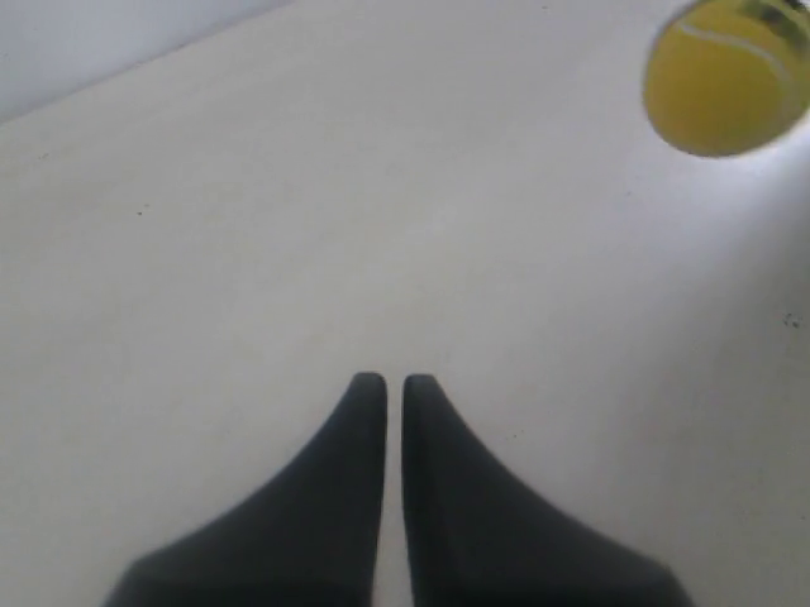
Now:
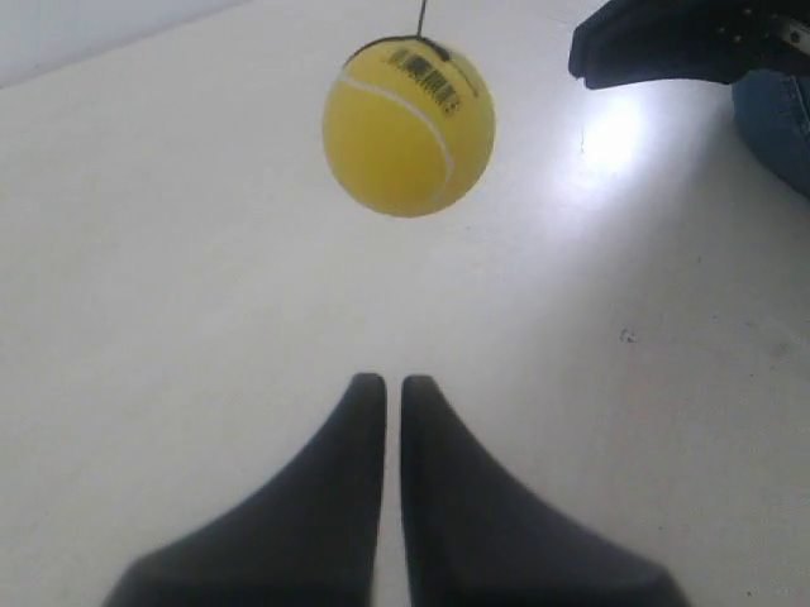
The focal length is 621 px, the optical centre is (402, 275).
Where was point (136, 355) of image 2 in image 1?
[310, 292]
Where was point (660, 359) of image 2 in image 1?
out of view
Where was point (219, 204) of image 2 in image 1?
[383, 155]
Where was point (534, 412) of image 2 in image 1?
[680, 387]
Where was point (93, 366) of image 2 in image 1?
[276, 297]
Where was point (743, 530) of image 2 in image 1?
out of view
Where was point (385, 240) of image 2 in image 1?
[539, 200]
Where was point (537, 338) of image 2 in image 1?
[691, 312]
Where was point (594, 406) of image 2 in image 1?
[746, 388]
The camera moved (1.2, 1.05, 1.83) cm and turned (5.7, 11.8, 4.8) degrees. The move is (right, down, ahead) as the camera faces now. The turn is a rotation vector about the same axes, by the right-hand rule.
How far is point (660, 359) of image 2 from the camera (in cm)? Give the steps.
Match in image 1: out of view, so can't triangulate
Estimated depth ~ 35.0 cm
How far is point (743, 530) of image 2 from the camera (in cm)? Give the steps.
Match in image 1: out of view, so can't triangulate
Estimated depth ~ 27.7 cm
